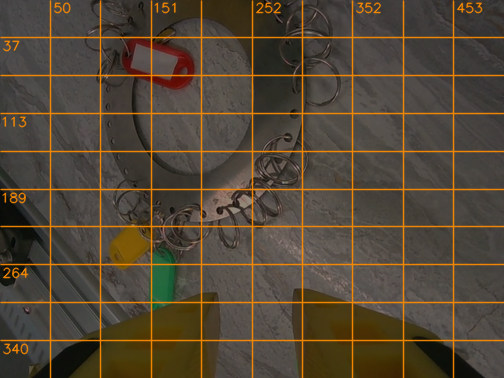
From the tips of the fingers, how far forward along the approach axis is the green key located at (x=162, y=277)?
about 83 mm
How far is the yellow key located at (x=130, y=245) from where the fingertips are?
about 140 mm
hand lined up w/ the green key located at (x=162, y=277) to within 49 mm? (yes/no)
no
